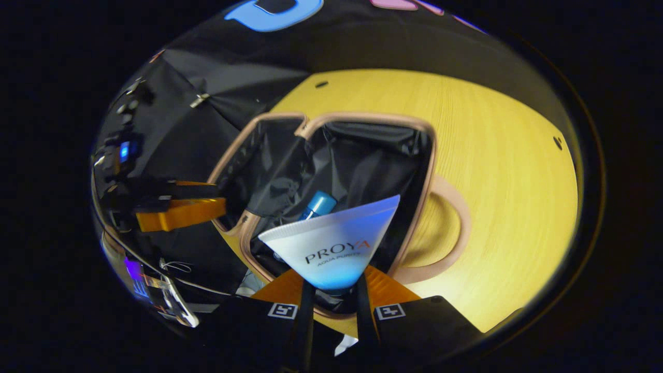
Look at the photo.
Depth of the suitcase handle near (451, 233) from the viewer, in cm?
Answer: 19.9cm
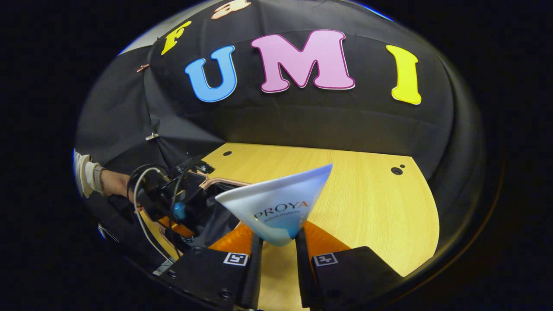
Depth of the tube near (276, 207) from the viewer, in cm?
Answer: 7.9cm
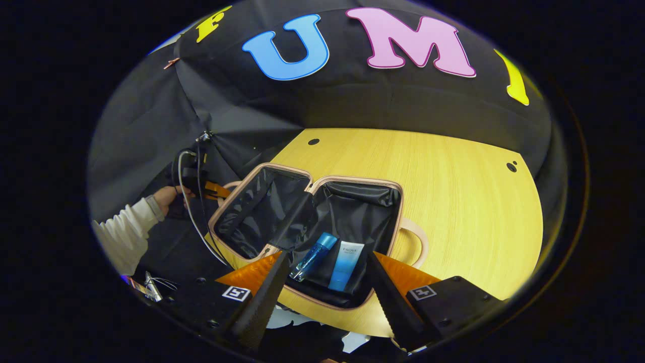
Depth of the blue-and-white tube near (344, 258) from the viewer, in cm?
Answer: 27.7cm
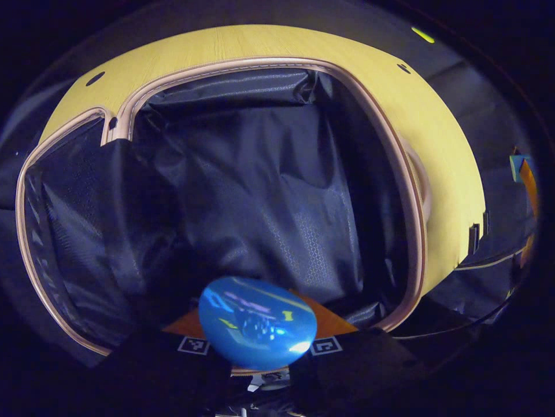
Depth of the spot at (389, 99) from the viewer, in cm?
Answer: 23.5cm
